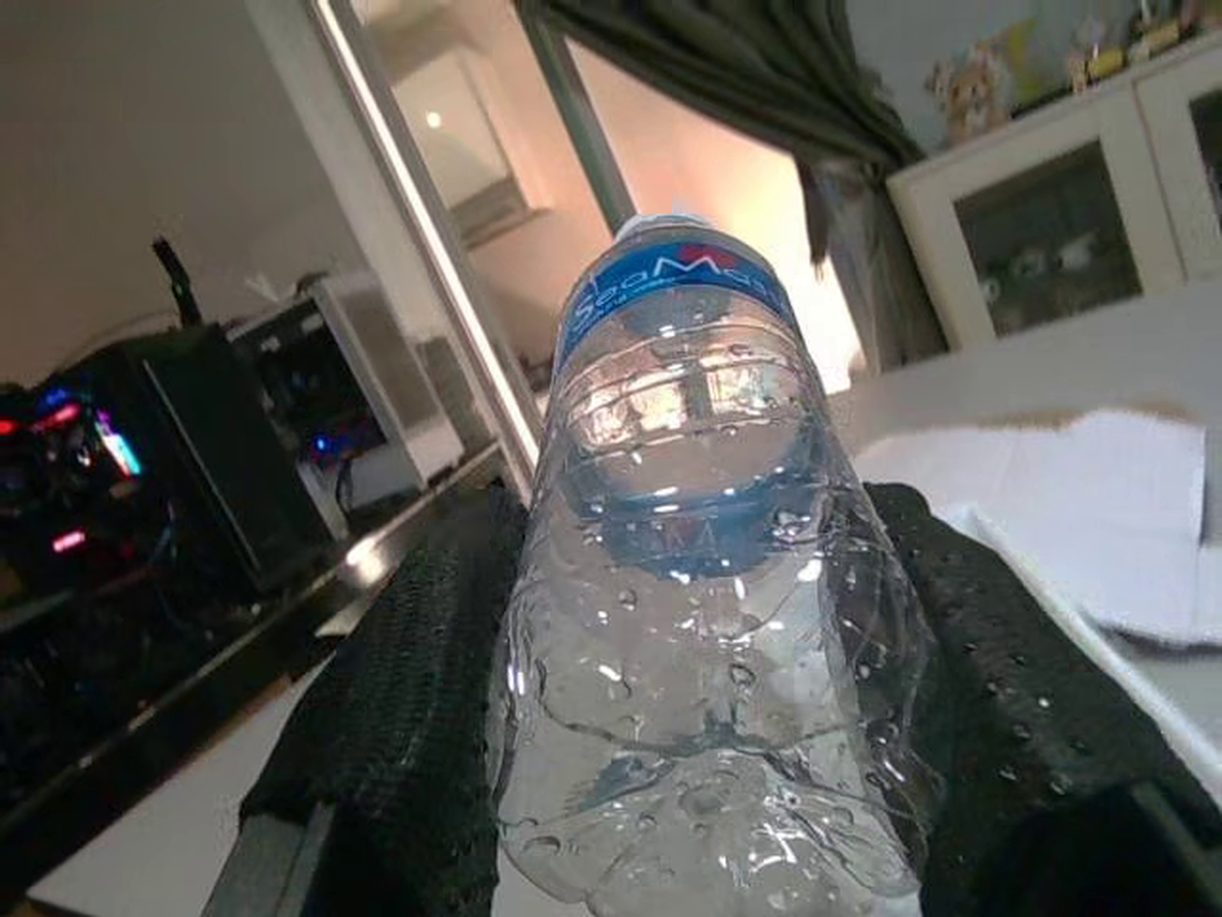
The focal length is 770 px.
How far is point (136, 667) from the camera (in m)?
0.913
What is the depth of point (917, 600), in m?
0.073
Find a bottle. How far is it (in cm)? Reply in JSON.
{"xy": [634, 797], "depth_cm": 7.5}
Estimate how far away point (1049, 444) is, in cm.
35.0
